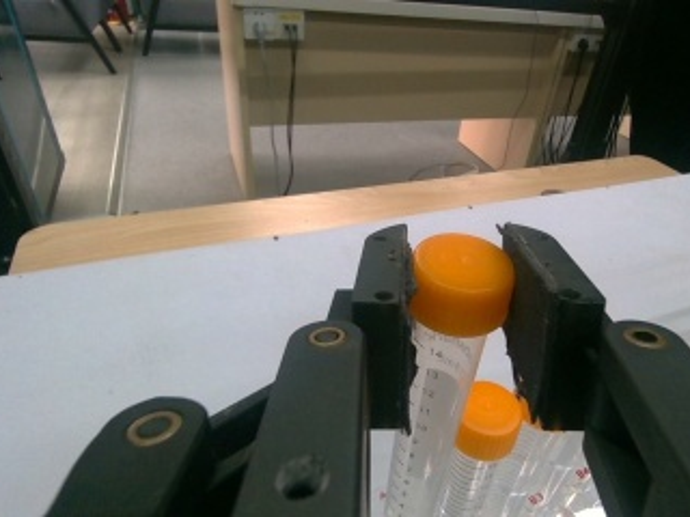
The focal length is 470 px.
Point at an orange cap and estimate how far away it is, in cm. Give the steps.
Location: (462, 268)
Edge pixels: (417, 281), (511, 289)
Size in pixels = sqrt((511 - 417)^2 + (289 - 281)^2) = 94 px
True size: about 2.0 cm
Depth = focal length * true size / size in pixels = 470 * 2.0 / 94 = 10.0 cm
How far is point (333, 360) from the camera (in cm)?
6.7
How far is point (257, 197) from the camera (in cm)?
179.8
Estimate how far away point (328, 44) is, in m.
1.425
